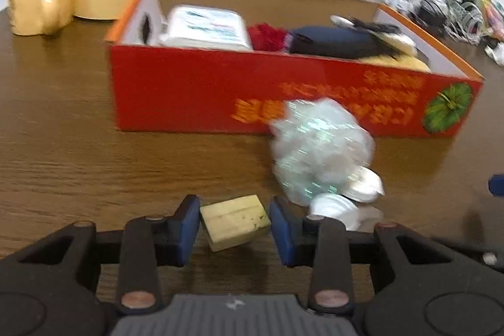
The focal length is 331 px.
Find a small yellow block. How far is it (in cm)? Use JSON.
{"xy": [233, 221], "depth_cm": 14.4}
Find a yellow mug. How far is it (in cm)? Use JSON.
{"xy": [39, 6], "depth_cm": 34.7}
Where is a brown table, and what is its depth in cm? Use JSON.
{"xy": [0, 145], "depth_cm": 20.5}
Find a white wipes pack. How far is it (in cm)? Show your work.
Pixel: (205, 28)
Opposite edges: (166, 25), (247, 30)
Size in pixels = sqrt((247 - 166)^2 + (30 - 25)^2) = 81 px
Physical size: about 6.1 cm
Depth = focal length * physical size / size in pixels = 331 * 6.1 / 81 = 24.9 cm
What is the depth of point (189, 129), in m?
0.24
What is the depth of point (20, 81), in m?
0.28
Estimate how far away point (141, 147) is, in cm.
22.6
